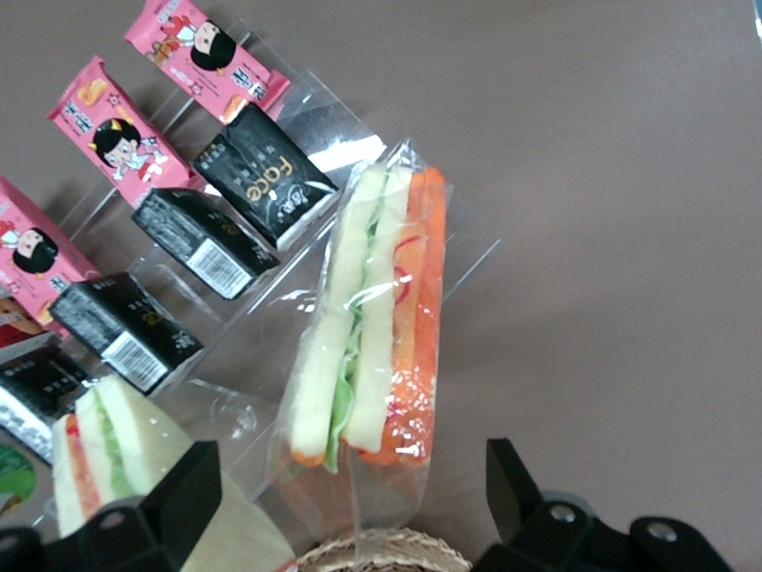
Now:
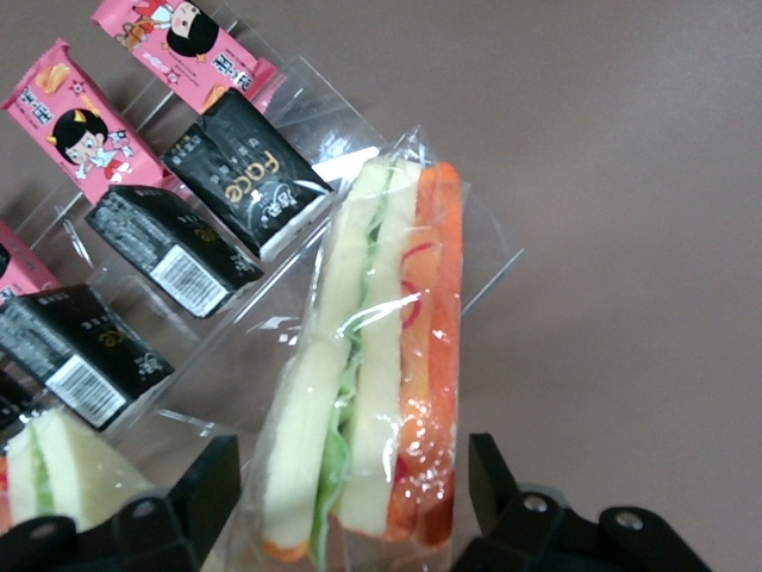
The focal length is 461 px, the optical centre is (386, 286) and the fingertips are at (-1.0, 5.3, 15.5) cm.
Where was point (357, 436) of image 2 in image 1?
[360, 384]
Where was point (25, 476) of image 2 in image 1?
[93, 427]
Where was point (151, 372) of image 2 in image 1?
[186, 346]
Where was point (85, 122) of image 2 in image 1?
[120, 130]
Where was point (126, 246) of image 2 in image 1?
[166, 239]
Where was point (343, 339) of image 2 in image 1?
[348, 312]
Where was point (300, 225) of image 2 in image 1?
[311, 220]
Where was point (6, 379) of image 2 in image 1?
[61, 354]
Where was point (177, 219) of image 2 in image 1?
[208, 216]
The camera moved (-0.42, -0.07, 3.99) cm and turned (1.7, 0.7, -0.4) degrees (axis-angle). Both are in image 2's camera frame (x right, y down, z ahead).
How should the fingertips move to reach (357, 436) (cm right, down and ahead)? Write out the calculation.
Match in image 1: (360, 384)
Lens distortion: small
Without the rotation = (360, 384) rotated by (-1.7, -0.7, 0.4) degrees = (353, 398)
Disparity in y = 398 − 436 = -38 px
Pixels from centre = 398 − 286 = 112 px
Depth = (focal length × move down − pixels from centre × move ahead) / disparity = (461 × (-0.07) − 112 × 3.99) / (-38) = (-32.27 − 446.88) / (-38) = -479.15 / (-38) = 12.6 cm
Right of the camera = (x − centre x) × depth / focal length = (357 − 386) × 12.6 / 461 = -0.8 cm
Down from the camera = (y − centre y) × depth / focal length = (436 − 286) × 12.6 / 461 = 4.1 cm
From the fingertips = (right, down, depth) − fingertips = (-0.8, 4.1, 12.6) − (-1.0, 5.3, 15.5) = (0.2, -1.2, -2.9) cm
Between the fingers? maybe
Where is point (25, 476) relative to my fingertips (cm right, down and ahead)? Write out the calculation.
Match in image 1: (93, 427)
Lens distortion: small
Without the rotation = (93, 427) rotated by (-1.7, -0.7, 0.4) degrees = (81, 441)
Disparity in x = 81 − 25 = 56 px
Pixels from centre = 81 − 386 = -305 px
Depth = (focal length × move right − pixels from centre × move ahead) / disparity = (461 × (-0.42) − (-305) × 3.99) / 56 = (-193.62 − (-1216.95)) / 56 = 1023.33 / 56 = 18.3 cm
Right of the camera ≈ -14.5 cm
Down from the camera ≈ 7.7 cm
From the fingertips = (right, down, depth) − fingertips = (-14.5, 7.7, 18.3) − (-1.0, 5.3, 15.5) = (-13.5, 2.4, 2.8) cm
Between the fingers? no
